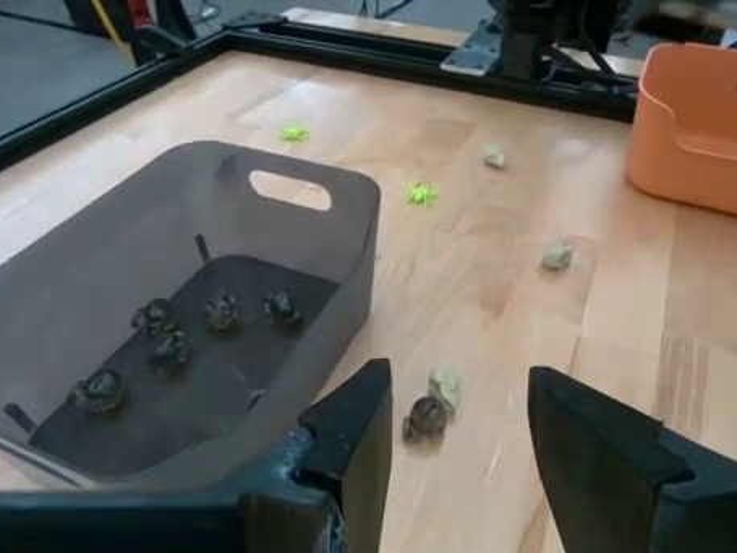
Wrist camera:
**Please say distance from gripper finger tip until the grey tray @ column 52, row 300.**
9.4 inches

